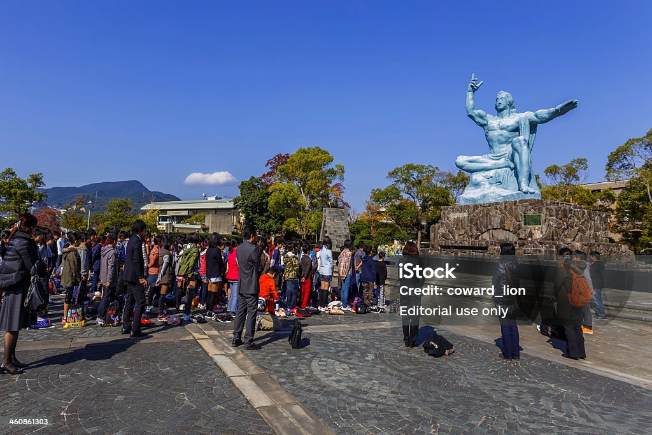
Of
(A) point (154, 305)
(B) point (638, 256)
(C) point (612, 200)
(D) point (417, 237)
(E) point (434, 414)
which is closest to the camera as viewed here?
(E) point (434, 414)

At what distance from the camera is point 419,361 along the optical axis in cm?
596

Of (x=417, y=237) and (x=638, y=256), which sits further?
(x=417, y=237)

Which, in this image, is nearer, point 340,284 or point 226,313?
point 226,313

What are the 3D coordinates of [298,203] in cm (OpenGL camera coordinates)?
(-250, 126, -3653)

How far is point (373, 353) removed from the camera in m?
6.28

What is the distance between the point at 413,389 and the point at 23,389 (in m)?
4.32

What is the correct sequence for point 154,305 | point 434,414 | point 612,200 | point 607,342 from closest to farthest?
1. point 434,414
2. point 607,342
3. point 154,305
4. point 612,200

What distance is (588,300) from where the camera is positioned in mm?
6152

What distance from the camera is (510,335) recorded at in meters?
6.08

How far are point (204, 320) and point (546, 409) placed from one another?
623 cm

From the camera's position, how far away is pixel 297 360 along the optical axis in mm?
5824

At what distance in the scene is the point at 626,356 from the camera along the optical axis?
21.7 ft

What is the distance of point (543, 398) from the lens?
4.63 metres

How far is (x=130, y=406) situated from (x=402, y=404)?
9.13 ft

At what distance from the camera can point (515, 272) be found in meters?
6.17

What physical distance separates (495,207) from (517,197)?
1.36 meters

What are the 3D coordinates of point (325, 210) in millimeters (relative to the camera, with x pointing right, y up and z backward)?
(-67, 490, -28344)

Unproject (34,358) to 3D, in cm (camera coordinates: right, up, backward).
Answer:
(-388, -188, -538)

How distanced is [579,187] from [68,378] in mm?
47508

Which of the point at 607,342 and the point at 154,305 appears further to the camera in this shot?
the point at 154,305

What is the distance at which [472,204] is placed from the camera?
23.4m

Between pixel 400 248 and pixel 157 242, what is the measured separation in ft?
91.6
